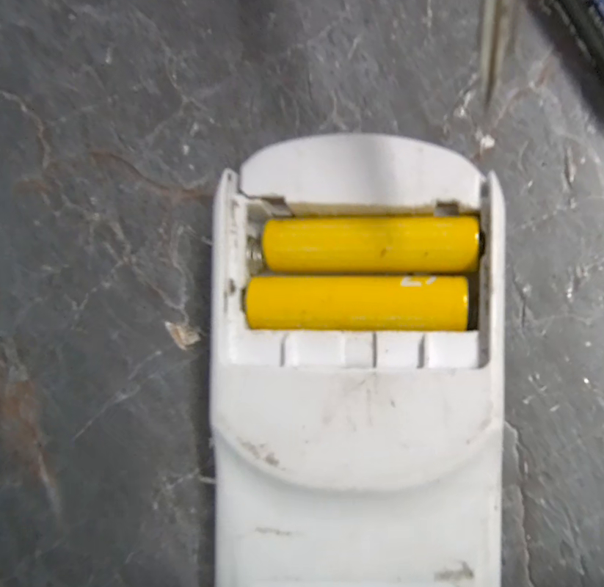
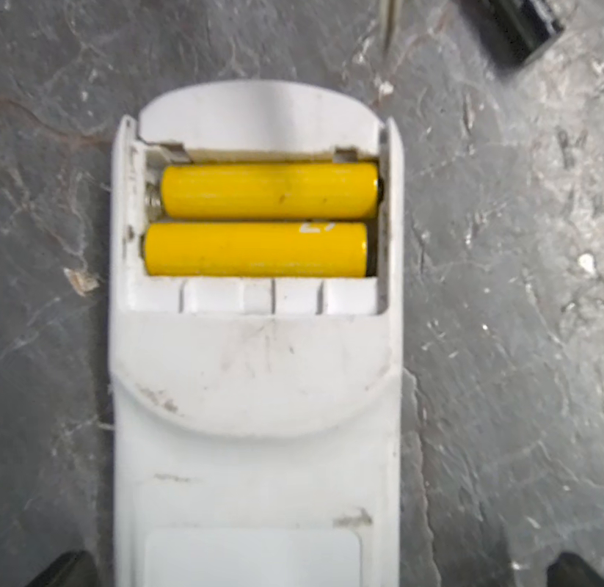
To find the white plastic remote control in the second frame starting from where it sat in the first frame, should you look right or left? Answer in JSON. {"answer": "left"}
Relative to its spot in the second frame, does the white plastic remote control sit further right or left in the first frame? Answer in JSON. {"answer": "right"}
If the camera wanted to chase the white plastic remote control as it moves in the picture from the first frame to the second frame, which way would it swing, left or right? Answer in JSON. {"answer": "left"}
